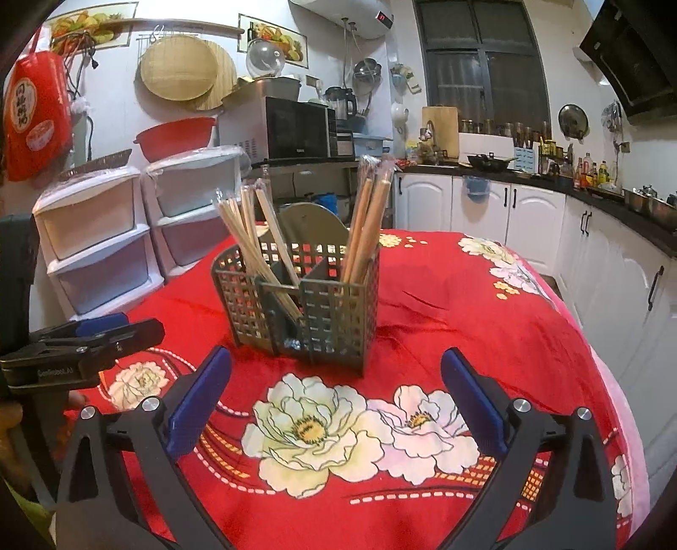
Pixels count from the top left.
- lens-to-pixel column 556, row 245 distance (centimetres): 125.6
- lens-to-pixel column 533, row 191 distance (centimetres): 123.9
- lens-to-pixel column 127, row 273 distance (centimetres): 56.3
